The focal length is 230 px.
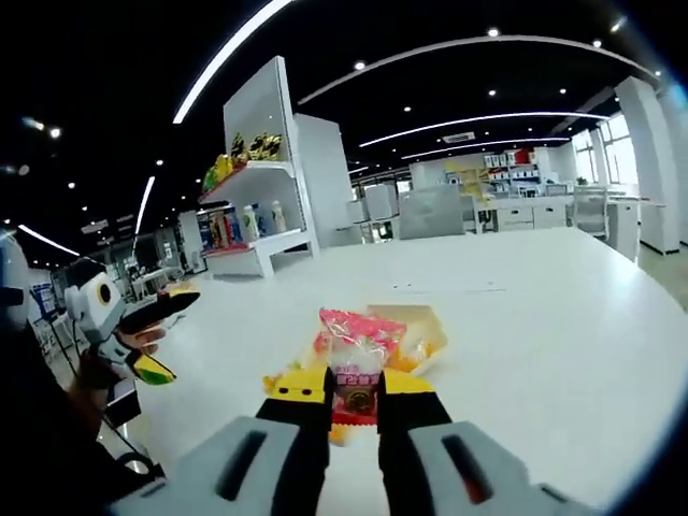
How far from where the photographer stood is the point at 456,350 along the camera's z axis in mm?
276

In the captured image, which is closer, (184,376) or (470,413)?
(470,413)

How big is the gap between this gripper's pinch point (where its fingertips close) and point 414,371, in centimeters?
12.7

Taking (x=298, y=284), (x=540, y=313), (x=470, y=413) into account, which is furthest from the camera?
(x=298, y=284)

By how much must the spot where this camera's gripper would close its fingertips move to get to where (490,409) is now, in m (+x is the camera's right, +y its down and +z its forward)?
(0.130, 0.099, 0.036)

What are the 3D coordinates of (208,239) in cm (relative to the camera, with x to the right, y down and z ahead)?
(-474.8, -65.5, 629.5)

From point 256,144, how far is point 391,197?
6.109 feet

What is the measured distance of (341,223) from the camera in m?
3.339

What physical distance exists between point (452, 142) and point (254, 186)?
550.6cm

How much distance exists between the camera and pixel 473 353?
26.0cm

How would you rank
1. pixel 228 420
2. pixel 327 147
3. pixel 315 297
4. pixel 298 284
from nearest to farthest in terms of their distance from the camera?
pixel 228 420
pixel 315 297
pixel 298 284
pixel 327 147

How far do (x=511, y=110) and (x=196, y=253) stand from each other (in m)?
9.175

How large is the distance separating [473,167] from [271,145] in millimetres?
5580

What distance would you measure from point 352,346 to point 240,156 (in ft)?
3.632

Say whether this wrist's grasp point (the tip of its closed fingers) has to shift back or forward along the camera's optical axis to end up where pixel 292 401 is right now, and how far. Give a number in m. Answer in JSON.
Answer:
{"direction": "back", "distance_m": 0.059}

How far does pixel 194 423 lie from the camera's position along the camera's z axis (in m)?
0.190

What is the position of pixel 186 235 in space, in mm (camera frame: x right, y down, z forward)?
(-5289, -738, 5742)

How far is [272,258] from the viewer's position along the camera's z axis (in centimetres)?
148.0

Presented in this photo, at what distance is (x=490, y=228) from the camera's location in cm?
208.0

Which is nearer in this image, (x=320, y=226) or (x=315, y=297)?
(x=315, y=297)

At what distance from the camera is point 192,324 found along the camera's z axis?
1.816 ft

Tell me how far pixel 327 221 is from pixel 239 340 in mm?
2743

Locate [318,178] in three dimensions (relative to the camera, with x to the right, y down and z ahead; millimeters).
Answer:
(-486, -1119, 3003)

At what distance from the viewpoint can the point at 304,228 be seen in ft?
3.879

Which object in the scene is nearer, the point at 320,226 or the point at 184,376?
the point at 184,376

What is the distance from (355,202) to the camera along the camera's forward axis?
271.9 centimetres

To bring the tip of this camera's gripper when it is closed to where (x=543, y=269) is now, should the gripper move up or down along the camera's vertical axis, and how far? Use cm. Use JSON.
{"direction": "up", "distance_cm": 3.0}
